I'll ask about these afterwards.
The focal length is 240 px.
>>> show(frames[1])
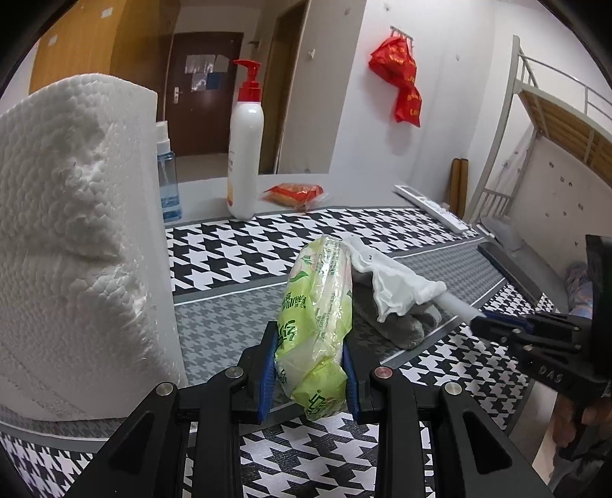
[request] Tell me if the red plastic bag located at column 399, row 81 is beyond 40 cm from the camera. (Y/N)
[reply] Y.
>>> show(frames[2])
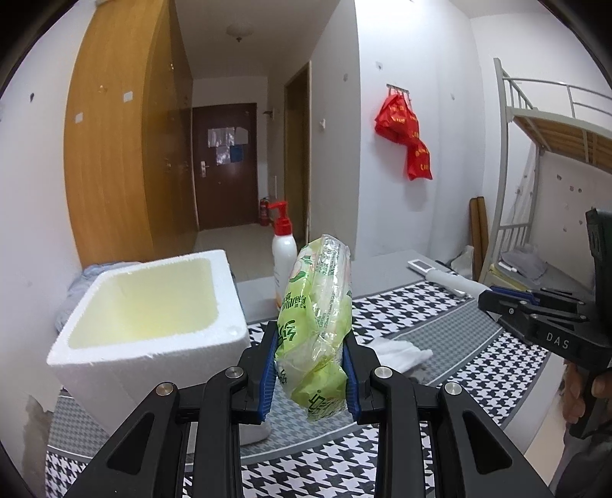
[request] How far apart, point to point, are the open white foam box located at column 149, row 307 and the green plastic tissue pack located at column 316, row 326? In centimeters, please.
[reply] ~25.8 cm.
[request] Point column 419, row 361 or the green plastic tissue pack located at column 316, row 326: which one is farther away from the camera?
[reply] Point column 419, row 361.
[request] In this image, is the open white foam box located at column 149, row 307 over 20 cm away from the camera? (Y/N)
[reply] Y.
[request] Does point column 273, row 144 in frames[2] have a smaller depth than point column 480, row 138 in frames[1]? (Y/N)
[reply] N.
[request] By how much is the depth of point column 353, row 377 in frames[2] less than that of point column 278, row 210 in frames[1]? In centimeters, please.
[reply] 24.4 cm.
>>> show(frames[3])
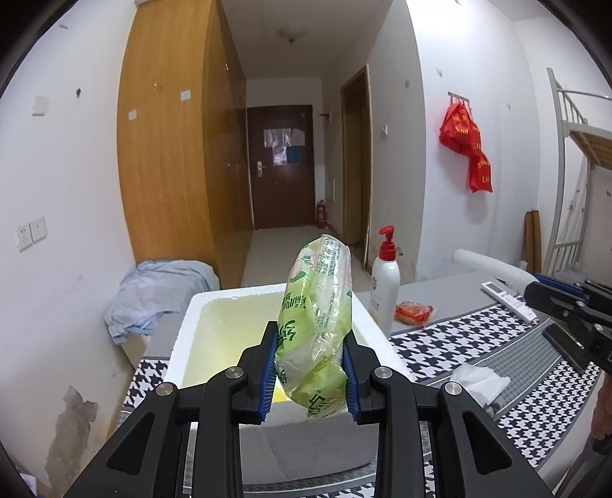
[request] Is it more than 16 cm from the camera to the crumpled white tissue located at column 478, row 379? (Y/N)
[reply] Y.
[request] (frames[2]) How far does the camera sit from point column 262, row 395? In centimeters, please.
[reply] ~7.2 cm.
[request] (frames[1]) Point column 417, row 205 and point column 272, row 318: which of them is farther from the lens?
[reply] Point column 417, row 205.
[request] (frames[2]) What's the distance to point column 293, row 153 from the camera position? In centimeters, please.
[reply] ~256.8 cm.
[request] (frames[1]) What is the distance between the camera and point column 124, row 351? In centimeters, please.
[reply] ~6.4 cm.
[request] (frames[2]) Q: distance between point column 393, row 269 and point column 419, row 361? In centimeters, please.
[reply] ~36.4 cm.
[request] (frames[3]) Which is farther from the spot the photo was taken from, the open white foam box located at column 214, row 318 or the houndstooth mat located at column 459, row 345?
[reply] The houndstooth mat.
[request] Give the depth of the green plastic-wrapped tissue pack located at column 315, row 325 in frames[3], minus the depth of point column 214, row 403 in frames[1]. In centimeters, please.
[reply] 3.6 cm.
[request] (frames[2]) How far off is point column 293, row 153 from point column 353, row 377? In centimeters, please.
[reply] ~285.1 cm.
